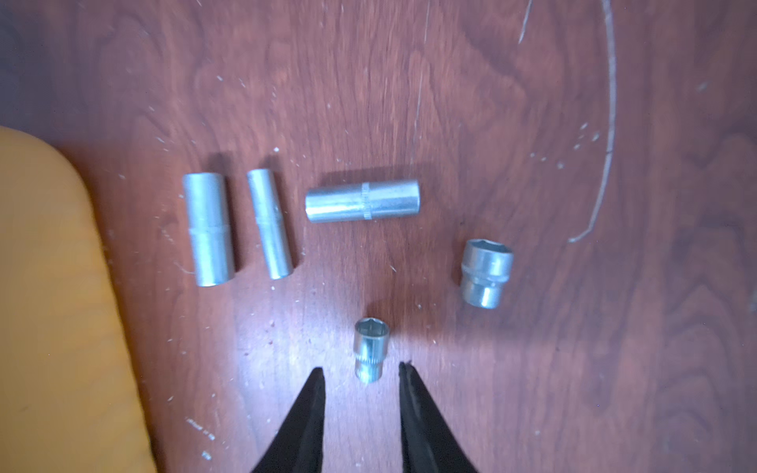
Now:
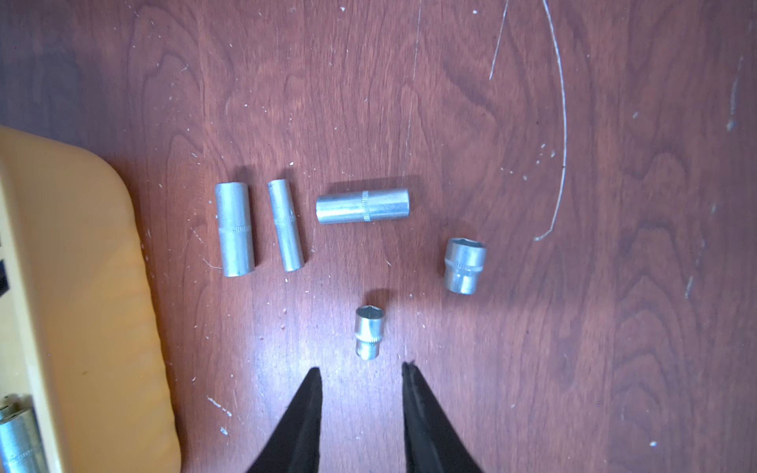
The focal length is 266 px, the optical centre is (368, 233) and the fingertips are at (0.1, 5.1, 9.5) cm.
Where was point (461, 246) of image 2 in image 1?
[481, 251]
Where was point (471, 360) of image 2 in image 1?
[490, 381]
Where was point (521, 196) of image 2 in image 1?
[554, 188]
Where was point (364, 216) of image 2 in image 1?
[364, 214]
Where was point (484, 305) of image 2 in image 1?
[506, 318]
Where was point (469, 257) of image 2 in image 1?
[492, 265]
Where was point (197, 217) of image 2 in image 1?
[166, 214]
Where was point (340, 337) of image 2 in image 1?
[336, 354]
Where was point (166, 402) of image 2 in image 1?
[139, 425]
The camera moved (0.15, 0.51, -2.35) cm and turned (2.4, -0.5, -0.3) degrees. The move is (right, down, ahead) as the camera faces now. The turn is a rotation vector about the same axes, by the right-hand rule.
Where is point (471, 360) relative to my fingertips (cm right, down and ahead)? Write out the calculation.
Same point in image 1: (490, 381)
Lens distortion: small
Corrected for the turn = (490, 381) rotated by (-2.4, 0.5, 0.3) degrees = (495, 397)
Parallax in y = 397 - 360 = 37 px
Pixels from centre = 397 - 233 = 164 px
Depth = (focal length * move down - pixels from centre * move ahead) / parallax = (266 * 0.51 - 164 * (-2.35)) / 37 = (135.66 - (-385.4)) / 37 = 521.06 / 37 = 14.1 cm
Right of the camera: about 5.5 cm
Down from the camera: about 6.3 cm
Offset = (right, down, depth) - fingertips = (5.5, 6.3, 14.1) - (0.1, 5.1, 9.5) = (5.4, 1.2, 4.6) cm
Between the fingers? no
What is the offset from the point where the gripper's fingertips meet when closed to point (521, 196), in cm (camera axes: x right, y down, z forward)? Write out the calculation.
Same point in image 1: (554, 188)
Lens distortion: small
Corrected for the turn = (554, 188) rotated by (-2.4, 0.5, 0.3) degrees = (557, 200)
Parallax in x = 557 - 521 = 36 px
Pixels from centre = 557 - 368 = 189 px
Depth = (focal length * move right - pixels from centre * move ahead) / parallax = (266 * 0.15 - 189 * (-2.35)) / 36 = (39.9 - (-444.15)) / 36 = 484.05 / 36 = 13.4 cm
Right of the camera: about 7.7 cm
Down from the camera: about -1.7 cm
Offset = (right, down, depth) - fingertips = (7.7, -1.7, 13.4) - (0.1, 5.1, 9.5) = (7.6, -6.8, 3.9) cm
Between the fingers? no
